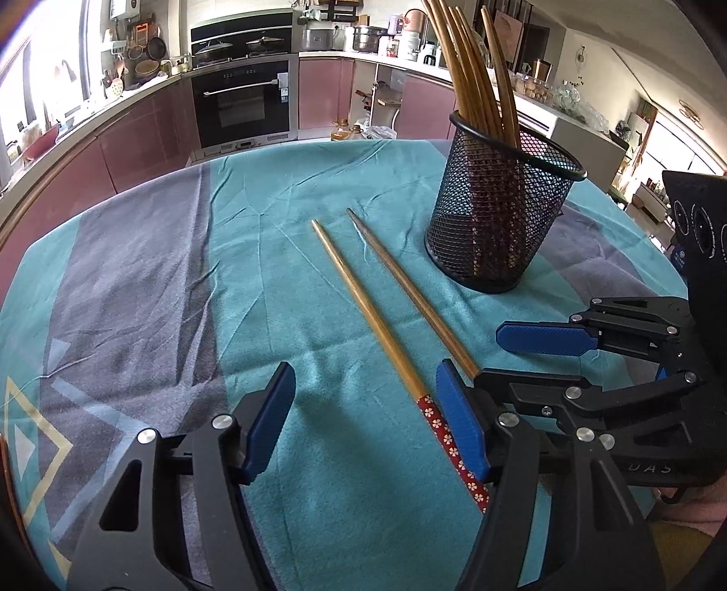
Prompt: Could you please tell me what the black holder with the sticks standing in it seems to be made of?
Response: It seems to be made of metal mesh.

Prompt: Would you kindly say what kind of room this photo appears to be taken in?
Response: A kitchen

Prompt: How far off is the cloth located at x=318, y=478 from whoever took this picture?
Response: Approximately 0.098 m.

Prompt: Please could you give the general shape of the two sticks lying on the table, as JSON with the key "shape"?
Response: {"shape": "long, thin and straight"}

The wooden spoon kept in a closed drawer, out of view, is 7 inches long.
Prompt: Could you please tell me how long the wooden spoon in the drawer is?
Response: 7 inches

